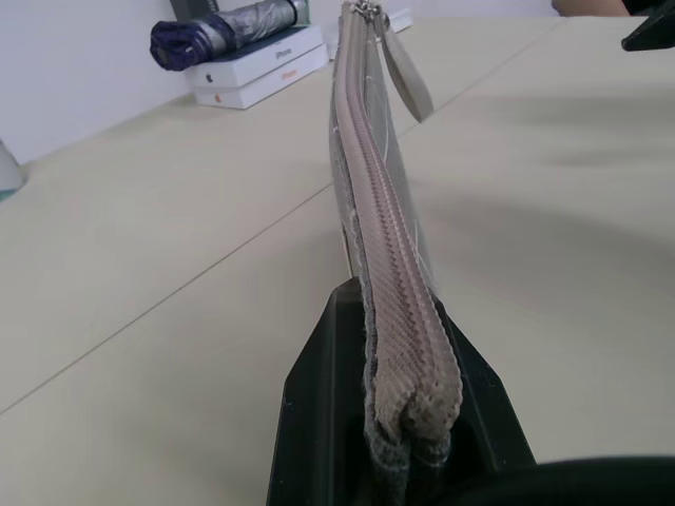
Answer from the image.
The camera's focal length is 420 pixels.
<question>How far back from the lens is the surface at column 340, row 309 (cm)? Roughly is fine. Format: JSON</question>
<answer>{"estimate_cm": 7}</answer>
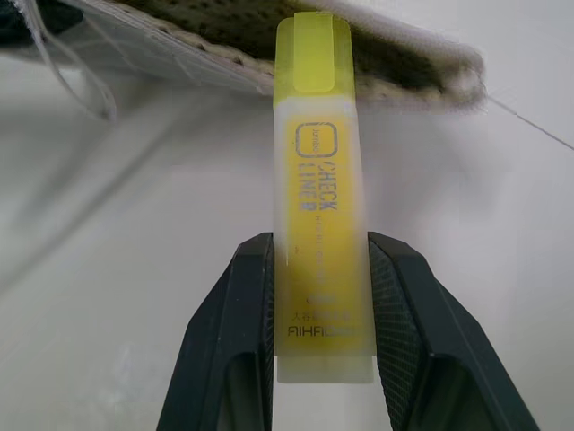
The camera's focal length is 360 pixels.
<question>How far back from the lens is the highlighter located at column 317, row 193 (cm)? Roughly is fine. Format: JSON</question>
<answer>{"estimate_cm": 9}</answer>
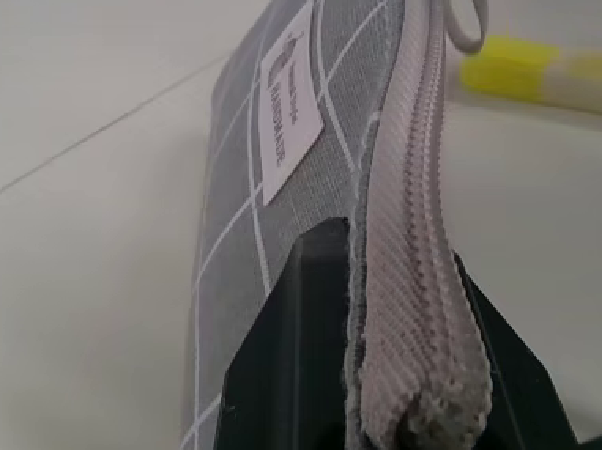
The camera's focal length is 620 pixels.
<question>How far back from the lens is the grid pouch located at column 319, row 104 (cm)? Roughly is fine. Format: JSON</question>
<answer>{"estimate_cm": 13}</answer>
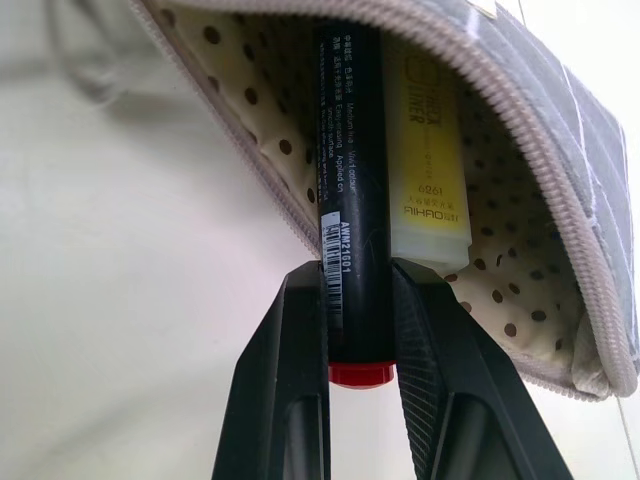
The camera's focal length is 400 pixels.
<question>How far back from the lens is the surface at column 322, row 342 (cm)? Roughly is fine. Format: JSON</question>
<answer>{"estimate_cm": 7}</answer>
